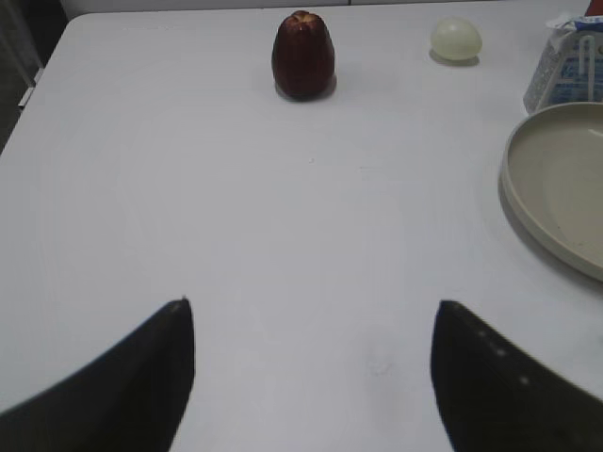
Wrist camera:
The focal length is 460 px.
Q1. From the wrist camera view, how far is the dark red fruit from the fingertips (inches)?
A1. About 16.1 in

